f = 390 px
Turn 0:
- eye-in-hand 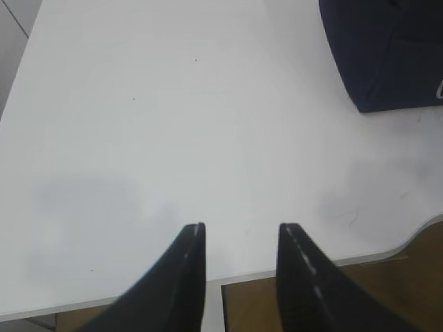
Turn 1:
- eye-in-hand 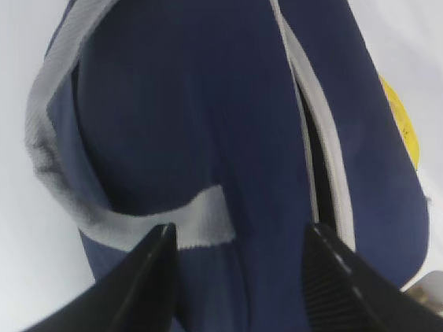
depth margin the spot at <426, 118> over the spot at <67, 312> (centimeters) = 42
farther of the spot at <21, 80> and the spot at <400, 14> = spot at <400, 14>
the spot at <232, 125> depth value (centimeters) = 16
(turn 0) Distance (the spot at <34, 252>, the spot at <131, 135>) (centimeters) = 15
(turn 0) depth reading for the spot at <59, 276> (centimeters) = 37
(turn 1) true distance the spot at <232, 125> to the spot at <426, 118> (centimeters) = 43
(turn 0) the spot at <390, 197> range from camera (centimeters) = 35
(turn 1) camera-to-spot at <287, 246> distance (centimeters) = 16
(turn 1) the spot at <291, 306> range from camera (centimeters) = 17
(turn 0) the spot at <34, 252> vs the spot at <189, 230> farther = spot at <34, 252>
